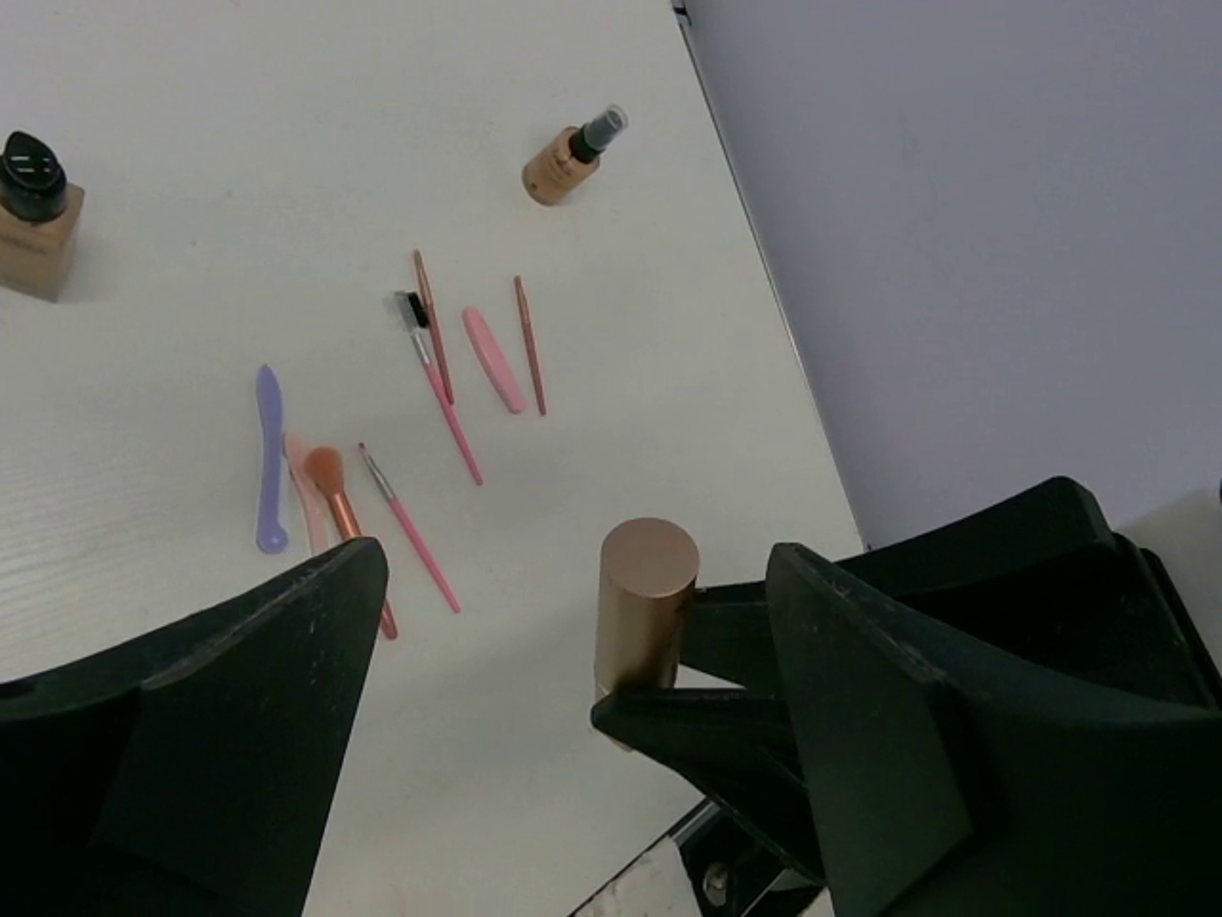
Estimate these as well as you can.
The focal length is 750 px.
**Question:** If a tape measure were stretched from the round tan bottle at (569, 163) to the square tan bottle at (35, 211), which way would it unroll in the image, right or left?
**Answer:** left

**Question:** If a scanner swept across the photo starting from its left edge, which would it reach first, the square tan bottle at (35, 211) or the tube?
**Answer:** the square tan bottle

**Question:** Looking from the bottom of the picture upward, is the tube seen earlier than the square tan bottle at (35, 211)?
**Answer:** yes

